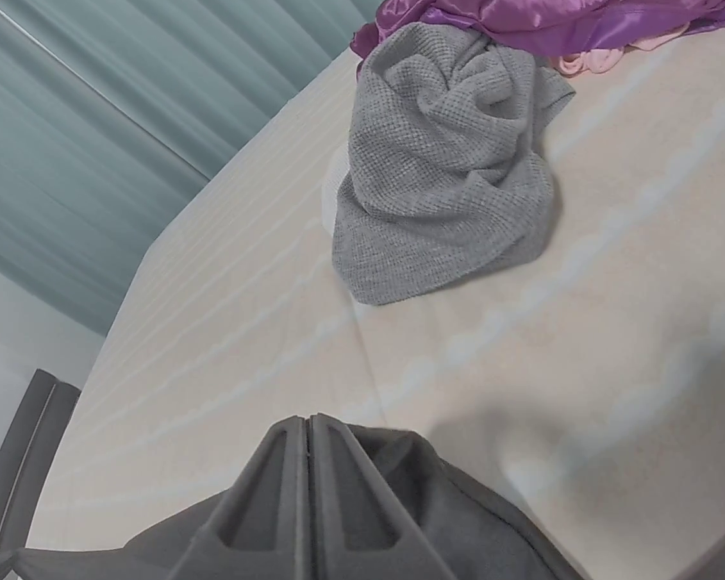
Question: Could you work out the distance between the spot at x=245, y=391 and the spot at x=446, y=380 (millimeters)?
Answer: approx 191mm

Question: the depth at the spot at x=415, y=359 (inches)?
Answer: 8.0in.

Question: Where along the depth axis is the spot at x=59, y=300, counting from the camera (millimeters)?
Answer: 1721mm from the camera.

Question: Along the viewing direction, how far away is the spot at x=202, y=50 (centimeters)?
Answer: Roughly 98.3cm.

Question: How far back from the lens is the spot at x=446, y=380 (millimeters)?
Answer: 183mm, roughly.

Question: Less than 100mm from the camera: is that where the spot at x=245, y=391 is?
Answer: no

